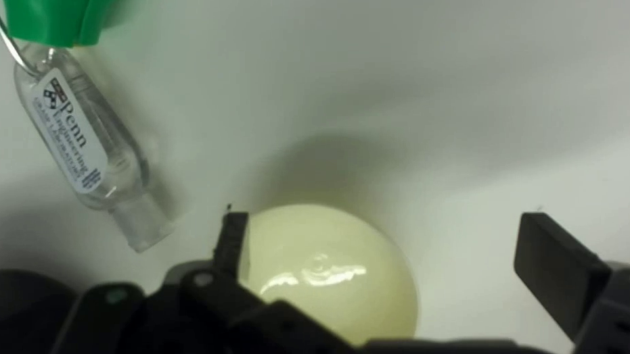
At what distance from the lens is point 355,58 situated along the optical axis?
0.198 meters

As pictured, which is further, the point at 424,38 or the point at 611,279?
the point at 424,38

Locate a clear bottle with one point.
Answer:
(69, 131)

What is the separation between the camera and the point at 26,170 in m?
0.231

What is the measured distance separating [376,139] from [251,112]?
0.176 feet

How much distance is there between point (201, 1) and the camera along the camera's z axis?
0.198 meters

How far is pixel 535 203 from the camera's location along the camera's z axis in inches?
8.15

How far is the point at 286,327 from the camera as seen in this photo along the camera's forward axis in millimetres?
92

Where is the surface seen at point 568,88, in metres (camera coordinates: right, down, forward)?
(0.095, -0.033, 0.193)

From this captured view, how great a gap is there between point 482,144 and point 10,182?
0.218 meters

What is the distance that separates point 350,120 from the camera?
205 mm

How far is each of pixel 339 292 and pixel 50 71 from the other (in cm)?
15.1

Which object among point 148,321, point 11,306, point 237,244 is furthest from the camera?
point 11,306

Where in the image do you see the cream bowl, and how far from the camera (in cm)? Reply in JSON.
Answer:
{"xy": [333, 256], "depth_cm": 19.9}

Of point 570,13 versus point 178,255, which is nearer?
point 570,13

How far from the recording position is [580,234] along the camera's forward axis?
0.685 ft

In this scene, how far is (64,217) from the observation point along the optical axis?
23.6 centimetres

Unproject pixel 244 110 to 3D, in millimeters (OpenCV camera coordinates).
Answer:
(-30, -28, 209)

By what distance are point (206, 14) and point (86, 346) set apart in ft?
0.480
